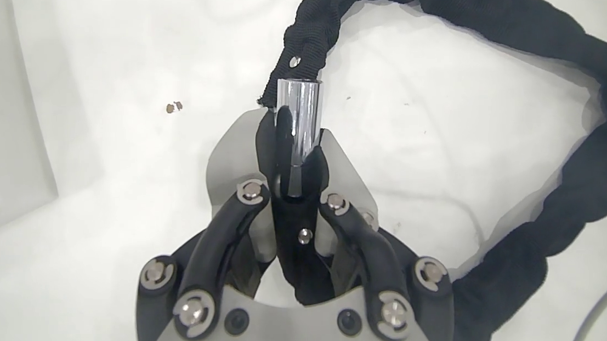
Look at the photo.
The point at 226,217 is 0.054 m above the work surface.
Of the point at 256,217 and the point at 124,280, the point at 256,217 is higher.
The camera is 0.137 m above the work surface.
